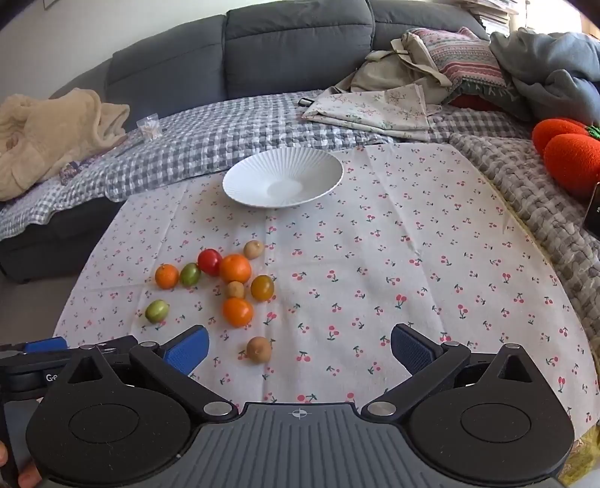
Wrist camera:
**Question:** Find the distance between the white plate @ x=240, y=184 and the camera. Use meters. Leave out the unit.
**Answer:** 0.49

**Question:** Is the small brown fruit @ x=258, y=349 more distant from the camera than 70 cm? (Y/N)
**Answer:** N

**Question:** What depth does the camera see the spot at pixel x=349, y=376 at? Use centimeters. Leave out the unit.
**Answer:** 26

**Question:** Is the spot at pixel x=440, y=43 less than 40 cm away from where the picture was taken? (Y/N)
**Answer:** N

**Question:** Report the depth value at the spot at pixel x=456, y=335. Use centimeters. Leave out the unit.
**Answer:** 27

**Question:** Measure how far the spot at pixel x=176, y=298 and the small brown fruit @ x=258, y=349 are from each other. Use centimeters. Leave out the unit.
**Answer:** 17

